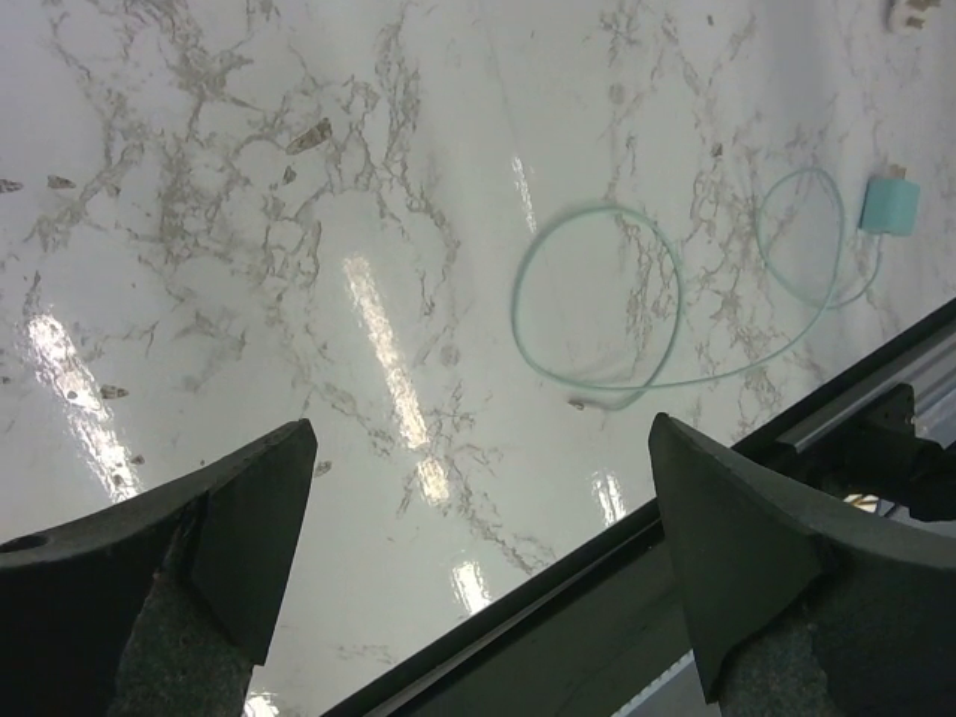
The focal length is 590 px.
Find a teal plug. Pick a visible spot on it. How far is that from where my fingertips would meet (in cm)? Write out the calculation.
Where the fingertips would meet: at (480, 434), depth ≈ 14.9 cm
Teal plug: at (891, 200), depth ≈ 48.9 cm
Forward = object depth − fingertip depth = 48.9 − 14.9 = 34.0 cm
Right of the fingertips ≈ 34.3 cm
Down from the fingertips ≈ -15.4 cm
Straight-line distance = √(forward² + right² + down²) = √(34.0² + 34.3² + (-15.4)²) = 50.7 cm
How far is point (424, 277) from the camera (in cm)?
32.1
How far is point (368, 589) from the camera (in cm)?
33.6
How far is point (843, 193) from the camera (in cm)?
48.9
